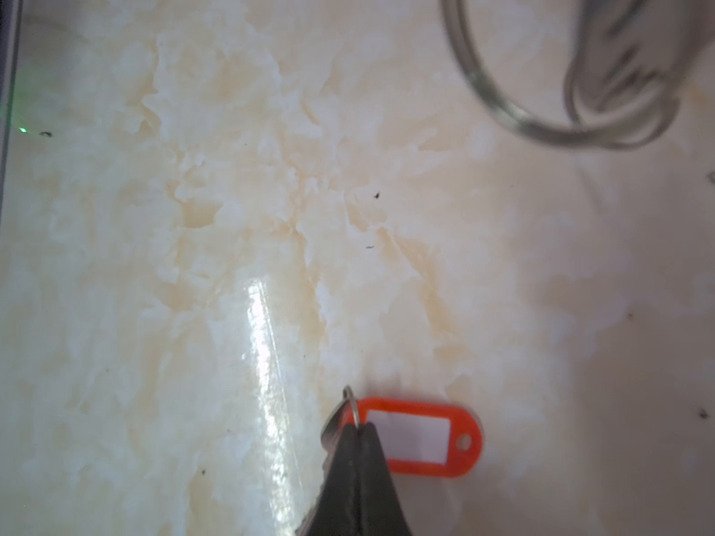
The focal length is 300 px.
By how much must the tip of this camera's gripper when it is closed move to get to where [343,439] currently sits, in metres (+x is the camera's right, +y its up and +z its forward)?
(-0.003, 0.006, -0.010)

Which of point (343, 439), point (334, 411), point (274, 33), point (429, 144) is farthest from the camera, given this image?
point (274, 33)

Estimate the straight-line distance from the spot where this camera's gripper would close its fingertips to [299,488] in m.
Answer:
0.038

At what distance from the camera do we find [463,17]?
0.148 metres

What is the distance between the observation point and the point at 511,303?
0.116m

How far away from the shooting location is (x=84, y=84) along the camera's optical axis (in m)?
0.177

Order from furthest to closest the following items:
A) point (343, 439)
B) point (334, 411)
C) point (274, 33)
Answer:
point (274, 33)
point (334, 411)
point (343, 439)

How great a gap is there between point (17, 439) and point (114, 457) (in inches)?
2.00

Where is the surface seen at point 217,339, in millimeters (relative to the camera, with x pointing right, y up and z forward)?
(-60, -29, 130)

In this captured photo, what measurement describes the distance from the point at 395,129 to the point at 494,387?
0.110m

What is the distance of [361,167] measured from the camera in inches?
5.43

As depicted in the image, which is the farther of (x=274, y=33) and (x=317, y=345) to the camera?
(x=274, y=33)

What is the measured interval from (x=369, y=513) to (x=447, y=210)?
0.336ft

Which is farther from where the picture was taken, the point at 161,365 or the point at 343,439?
the point at 161,365

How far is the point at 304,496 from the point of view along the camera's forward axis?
0.111 meters

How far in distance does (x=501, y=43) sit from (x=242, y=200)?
0.140 meters

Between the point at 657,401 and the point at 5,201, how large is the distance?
312mm

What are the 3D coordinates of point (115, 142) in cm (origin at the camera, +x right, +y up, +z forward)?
(-13.1, 6.4, 16.3)

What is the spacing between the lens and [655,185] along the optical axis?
0.118 metres

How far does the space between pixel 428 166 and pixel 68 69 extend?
22.3 cm

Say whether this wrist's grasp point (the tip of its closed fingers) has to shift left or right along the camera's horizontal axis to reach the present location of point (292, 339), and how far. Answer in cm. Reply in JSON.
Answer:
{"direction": "left", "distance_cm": 2.6}

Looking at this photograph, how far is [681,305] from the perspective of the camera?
10.7 cm

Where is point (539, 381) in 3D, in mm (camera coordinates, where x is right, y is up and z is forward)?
(65, -38, 108)

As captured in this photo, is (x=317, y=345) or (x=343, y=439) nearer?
(x=343, y=439)

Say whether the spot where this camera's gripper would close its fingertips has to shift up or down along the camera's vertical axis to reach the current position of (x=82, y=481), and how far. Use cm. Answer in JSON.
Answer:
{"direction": "down", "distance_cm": 3.3}

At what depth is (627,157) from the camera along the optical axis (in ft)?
0.399

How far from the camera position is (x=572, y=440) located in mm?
103
